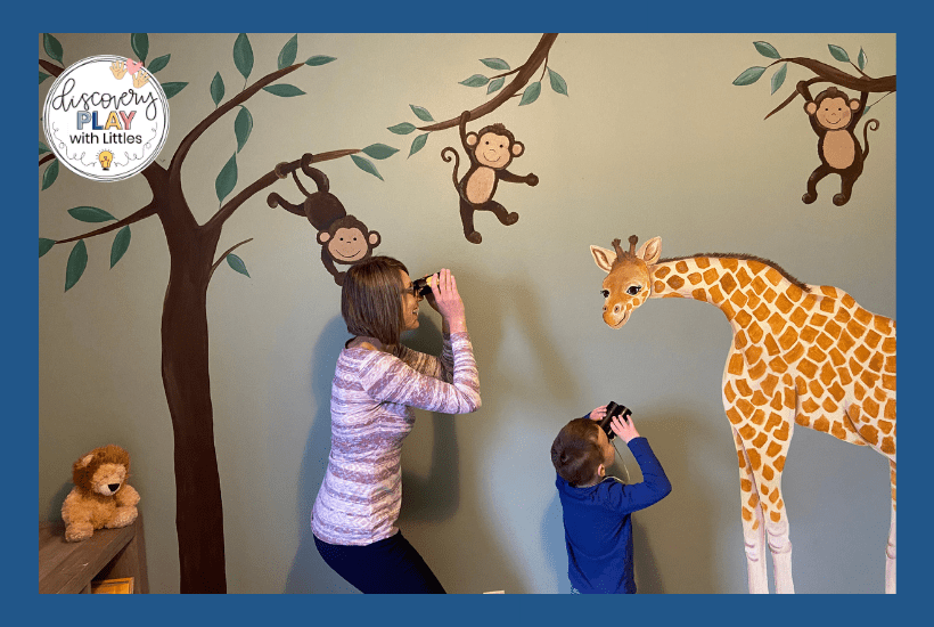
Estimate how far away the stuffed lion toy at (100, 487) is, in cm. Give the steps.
Edge pixels: (91, 450), (91, 536)
Actual span ≈ 29.2 cm
Span in the image = 536 - 450 = 86 px
Focal length ≈ 660 px
Distance = focal length · actual span / span in the image = 660 · 29.2 / 86 = 224.1 cm
